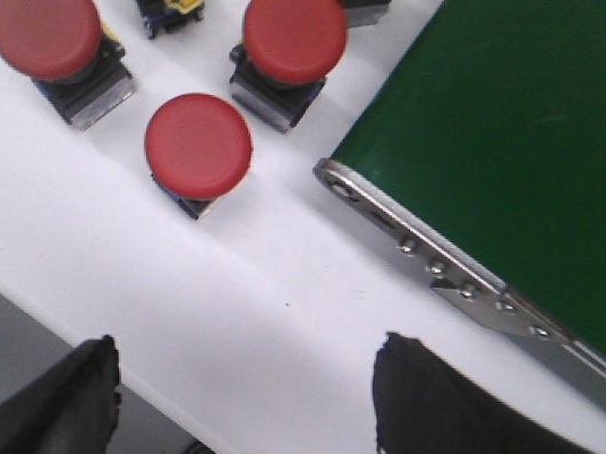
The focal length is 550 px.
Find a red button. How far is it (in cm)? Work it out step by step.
Pixel: (198, 147)
Opposite edges: (145, 147), (250, 147)
Apparent size = 250 - 145 = 105 px
True size ~ 3.7 cm
Depth = focal length * true size / apparent size = 550 * 3.7 / 105 = 19.4 cm
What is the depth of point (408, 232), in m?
0.209
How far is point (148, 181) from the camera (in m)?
0.270
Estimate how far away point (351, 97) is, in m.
0.277
